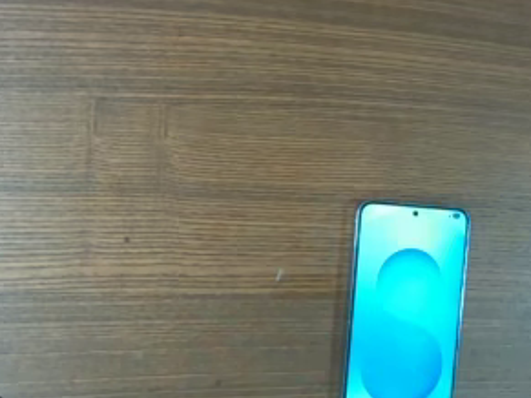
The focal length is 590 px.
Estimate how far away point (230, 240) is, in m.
0.33
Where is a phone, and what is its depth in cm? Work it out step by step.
Location: (411, 247)
Edge pixels: (350, 324), (459, 333)
Size in pixels = √((459 - 350)² + (333 - 324)²) = 109 px
Real size ≈ 6.8 cm
Distance = focal length · real size / size in pixels = 590 · 6.8 / 109 = 36.8 cm
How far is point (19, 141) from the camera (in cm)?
30.2
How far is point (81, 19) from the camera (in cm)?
30.6
